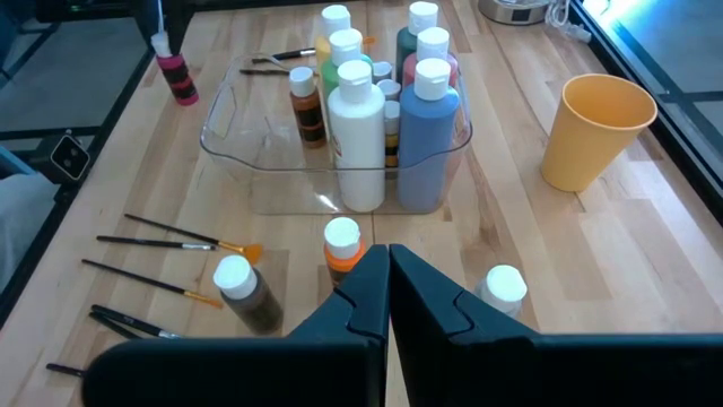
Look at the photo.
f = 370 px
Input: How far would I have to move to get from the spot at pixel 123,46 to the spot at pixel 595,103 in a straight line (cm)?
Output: 264.1 cm
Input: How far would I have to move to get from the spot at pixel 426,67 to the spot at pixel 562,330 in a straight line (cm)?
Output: 25.7 cm
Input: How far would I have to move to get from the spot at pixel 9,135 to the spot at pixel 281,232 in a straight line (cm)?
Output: 217.5 cm
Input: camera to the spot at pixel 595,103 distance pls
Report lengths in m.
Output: 0.377 m
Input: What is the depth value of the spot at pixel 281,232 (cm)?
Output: 40.0 cm
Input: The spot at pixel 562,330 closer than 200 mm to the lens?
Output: No
